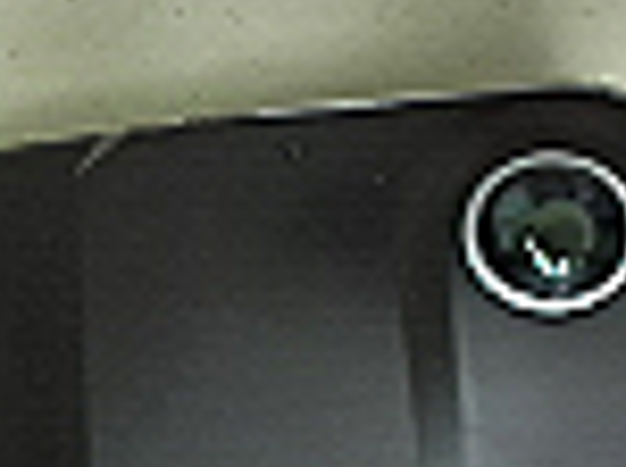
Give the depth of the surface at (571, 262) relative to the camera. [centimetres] It's roughly 25.8 centimetres from the lens.
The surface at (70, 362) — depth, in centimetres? That's 33.1 centimetres.
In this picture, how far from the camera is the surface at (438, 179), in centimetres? About 27.2 centimetres from the camera.
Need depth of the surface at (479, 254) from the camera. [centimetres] Around 26.4 centimetres.
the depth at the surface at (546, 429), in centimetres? I'd estimate 26.4 centimetres.
